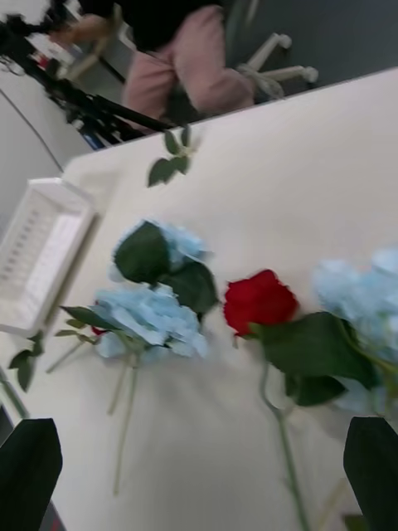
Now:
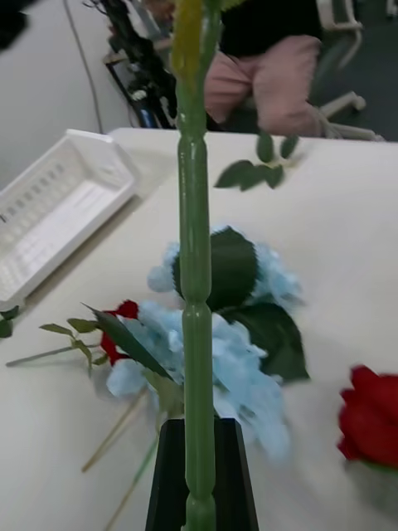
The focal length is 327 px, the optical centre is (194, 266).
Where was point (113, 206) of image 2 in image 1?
[81, 229]
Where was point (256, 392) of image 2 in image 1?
[171, 319]
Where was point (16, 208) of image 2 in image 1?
[15, 257]
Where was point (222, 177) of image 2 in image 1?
[149, 178]
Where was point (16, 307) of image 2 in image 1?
[40, 330]
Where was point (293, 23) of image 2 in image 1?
[188, 2]
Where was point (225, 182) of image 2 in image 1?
[152, 180]
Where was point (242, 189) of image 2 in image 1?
[165, 182]
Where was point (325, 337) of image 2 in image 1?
[227, 271]
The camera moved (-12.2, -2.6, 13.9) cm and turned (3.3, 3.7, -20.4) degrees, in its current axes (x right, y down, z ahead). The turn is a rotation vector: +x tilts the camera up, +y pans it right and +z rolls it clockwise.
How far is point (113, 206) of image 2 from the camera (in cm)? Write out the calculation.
In image 1: (81, 229)
Lens distortion: small
Corrected for the turn = (81, 229) rotated by (-3.3, -3.7, 20.4) degrees = (75, 206)
Shift in x = 75 − 113 = -38 px
Pixels from centre = 75 − 194 = -119 px
Depth = (focal length × move right − pixels from centre × move ahead) ÷ shift = (327 × (-12.2) − (-119) × 13.9) ÷ (-38) = (-3989.4 − (-1654.1)) ÷ (-38) = -2335.3 ÷ (-38) = 61.5 cm
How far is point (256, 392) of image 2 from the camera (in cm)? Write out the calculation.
In image 1: (171, 319)
Lens distortion: small
Corrected for the turn = (171, 319) rotated by (-3.3, -3.7, 20.4) degrees = (129, 323)
Shift in x = 129 − 256 = -127 px
Pixels from centre = 129 − 194 = -65 px
Depth = (focal length × move right − pixels from centre × move ahead) ÷ shift = (327 × (-12.2) − (-65) × 13.9) ÷ (-127) = (-3989.4 − (-903.5)) ÷ (-127) = -3085.9 ÷ (-127) = 24.3 cm
